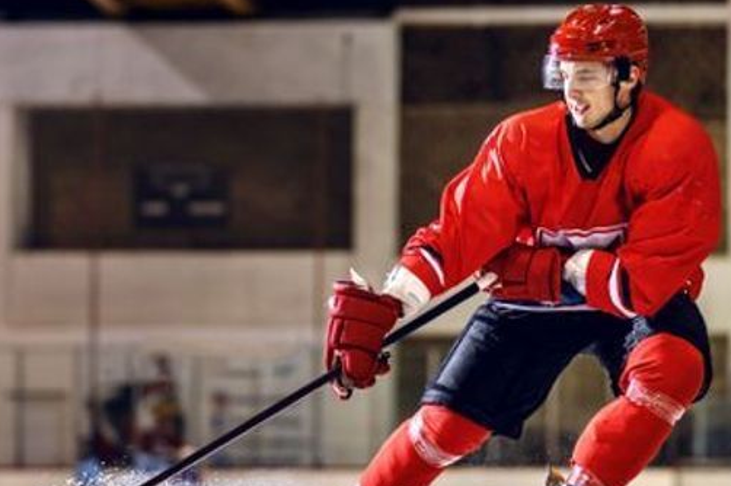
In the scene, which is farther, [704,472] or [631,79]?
[704,472]

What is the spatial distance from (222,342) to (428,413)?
22.3 meters

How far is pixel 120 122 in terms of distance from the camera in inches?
1245

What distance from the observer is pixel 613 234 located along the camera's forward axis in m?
8.47

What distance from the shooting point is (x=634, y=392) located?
8.44 metres

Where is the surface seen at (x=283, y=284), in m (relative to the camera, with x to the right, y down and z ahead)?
(-0.92, 0.47, 31.32)

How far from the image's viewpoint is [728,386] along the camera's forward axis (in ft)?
96.3

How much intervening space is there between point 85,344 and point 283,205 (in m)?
2.69

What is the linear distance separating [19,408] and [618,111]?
2228cm

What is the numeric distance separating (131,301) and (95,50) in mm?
2970

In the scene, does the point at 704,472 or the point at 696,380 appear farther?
the point at 704,472

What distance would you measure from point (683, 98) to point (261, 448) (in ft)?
20.6

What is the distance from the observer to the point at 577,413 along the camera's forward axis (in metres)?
28.5

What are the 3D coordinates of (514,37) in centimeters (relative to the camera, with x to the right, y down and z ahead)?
(171, -237, 3193)

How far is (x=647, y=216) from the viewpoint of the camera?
27.2ft

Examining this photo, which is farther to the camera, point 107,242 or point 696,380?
point 107,242

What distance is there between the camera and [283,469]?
29.2 metres

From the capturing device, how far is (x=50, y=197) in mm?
31429

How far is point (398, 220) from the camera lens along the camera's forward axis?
31.4m

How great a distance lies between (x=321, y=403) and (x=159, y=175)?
3779 millimetres

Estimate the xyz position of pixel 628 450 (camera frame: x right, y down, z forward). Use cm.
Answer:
(80, 63, 840)
